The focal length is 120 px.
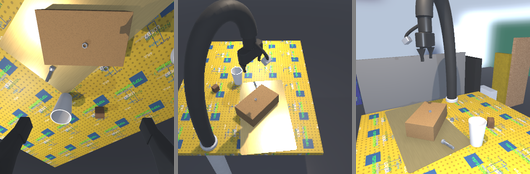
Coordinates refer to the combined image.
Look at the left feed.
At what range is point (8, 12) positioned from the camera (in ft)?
1.17

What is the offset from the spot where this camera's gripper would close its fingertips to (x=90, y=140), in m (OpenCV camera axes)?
(0.019, 0.266, 0.580)

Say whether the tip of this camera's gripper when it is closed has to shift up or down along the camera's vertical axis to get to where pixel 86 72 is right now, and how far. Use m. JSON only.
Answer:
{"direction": "up", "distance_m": 0.084}

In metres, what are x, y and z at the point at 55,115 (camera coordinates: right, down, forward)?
(-0.117, 0.105, 0.458)

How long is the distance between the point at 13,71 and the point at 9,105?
0.18 metres

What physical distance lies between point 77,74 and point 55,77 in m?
0.08

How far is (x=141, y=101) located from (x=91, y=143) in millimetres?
366

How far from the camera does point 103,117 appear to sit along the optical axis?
52.7 centimetres

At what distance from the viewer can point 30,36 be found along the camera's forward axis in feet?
1.28

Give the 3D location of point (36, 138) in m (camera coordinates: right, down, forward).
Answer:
(-0.279, 0.280, 0.682)

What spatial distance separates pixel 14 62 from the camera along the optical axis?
44.1 centimetres

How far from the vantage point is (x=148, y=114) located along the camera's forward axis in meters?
0.57

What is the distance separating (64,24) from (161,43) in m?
0.31

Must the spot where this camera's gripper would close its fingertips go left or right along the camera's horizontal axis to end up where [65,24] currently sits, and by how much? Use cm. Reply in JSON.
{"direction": "left", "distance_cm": 5.2}

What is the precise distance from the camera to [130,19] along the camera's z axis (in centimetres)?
29.3

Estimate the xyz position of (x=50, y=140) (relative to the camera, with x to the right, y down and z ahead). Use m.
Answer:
(-0.205, 0.298, 0.693)

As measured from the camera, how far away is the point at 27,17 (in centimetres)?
36.3

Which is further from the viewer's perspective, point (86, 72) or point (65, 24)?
point (86, 72)

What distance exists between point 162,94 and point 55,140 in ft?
1.92

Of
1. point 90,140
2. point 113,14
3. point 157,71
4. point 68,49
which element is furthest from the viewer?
point 90,140

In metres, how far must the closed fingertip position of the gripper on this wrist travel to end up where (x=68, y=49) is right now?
0.27

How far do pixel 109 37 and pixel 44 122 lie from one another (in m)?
0.50

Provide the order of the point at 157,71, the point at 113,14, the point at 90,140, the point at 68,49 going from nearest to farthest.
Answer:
the point at 113,14 < the point at 68,49 < the point at 157,71 < the point at 90,140

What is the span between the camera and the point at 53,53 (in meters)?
0.34

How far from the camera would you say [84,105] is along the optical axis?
0.55 metres

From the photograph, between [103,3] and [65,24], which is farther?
[103,3]

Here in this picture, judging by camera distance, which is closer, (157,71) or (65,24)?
(65,24)
